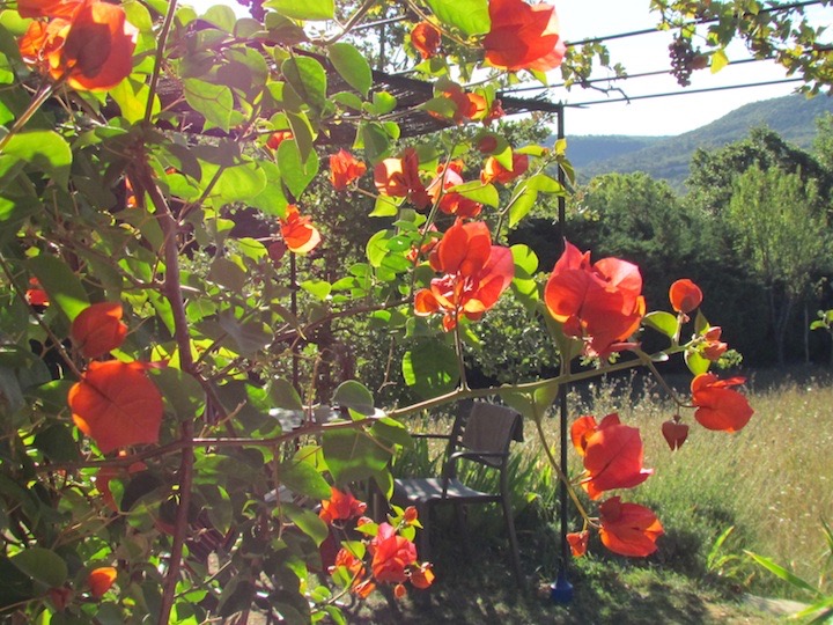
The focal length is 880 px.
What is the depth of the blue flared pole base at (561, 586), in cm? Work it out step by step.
Edge pixels: (561, 572), (561, 603)
True size: about 12.5 cm
Size in the image = 603 - 572 = 31 px
Depth = focal length * true size / size in the image = 880 * 12.5 / 31 = 354.8 cm
